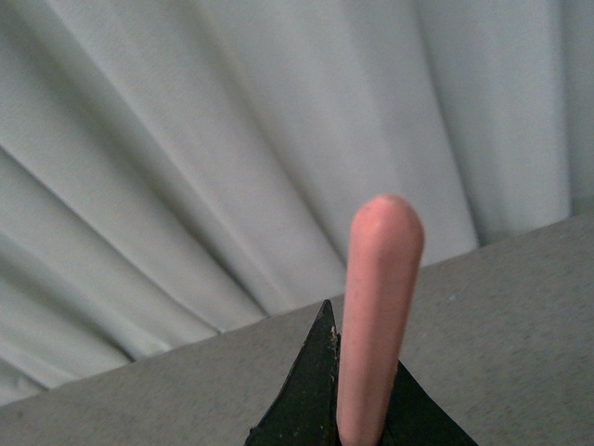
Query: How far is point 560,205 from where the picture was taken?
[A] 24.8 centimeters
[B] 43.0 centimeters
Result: B
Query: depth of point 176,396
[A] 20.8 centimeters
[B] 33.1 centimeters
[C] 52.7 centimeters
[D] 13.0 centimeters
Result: C
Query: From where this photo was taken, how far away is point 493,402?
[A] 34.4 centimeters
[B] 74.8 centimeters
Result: A
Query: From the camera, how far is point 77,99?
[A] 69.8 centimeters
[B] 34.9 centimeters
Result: B
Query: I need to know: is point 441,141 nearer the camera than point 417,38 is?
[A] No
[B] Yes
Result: A
